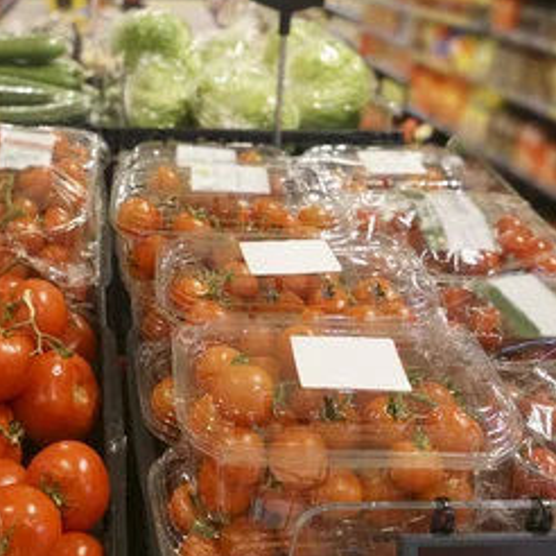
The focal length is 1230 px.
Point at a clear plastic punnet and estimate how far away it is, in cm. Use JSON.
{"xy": [340, 401], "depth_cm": 74.0}
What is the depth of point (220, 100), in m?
1.285
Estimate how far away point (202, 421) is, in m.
0.741
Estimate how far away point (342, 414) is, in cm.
73.4
